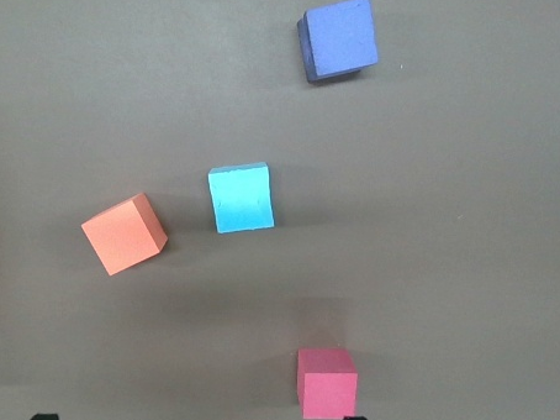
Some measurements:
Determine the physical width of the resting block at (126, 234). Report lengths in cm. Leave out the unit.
7.3

